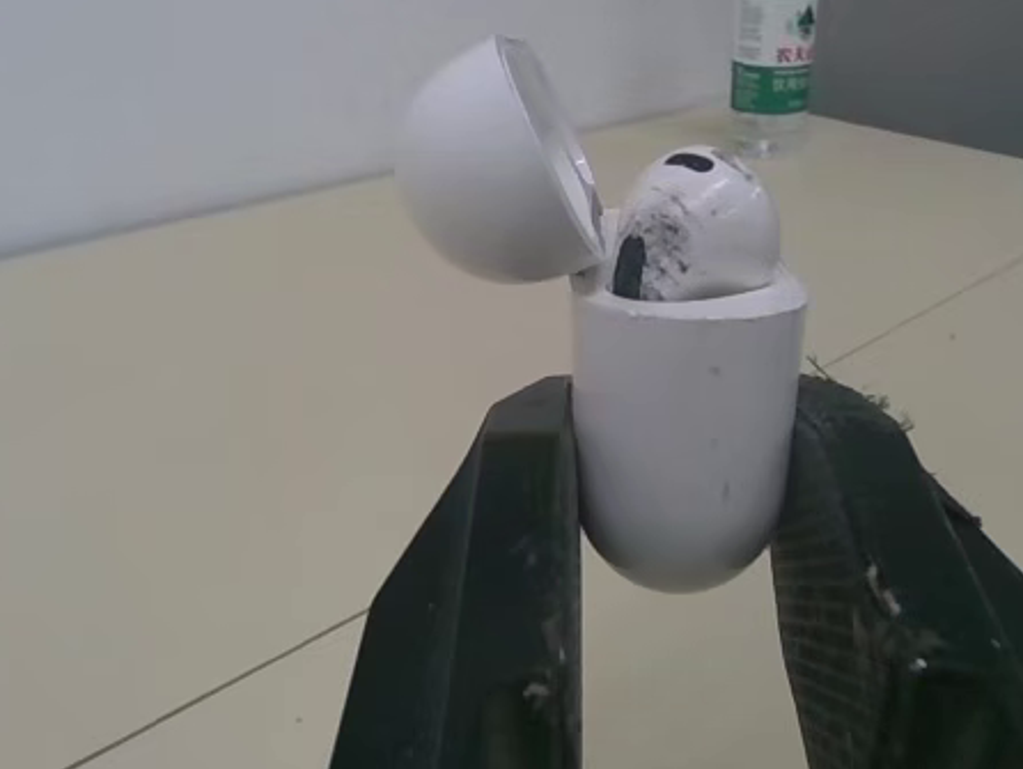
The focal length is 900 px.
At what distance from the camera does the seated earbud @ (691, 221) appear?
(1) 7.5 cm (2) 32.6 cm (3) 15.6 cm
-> (1) 7.5 cm
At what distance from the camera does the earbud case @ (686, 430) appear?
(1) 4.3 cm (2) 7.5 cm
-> (2) 7.5 cm
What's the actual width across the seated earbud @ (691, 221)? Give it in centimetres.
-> 1.4 cm
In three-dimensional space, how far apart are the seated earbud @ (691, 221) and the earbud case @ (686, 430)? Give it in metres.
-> 0.017 m
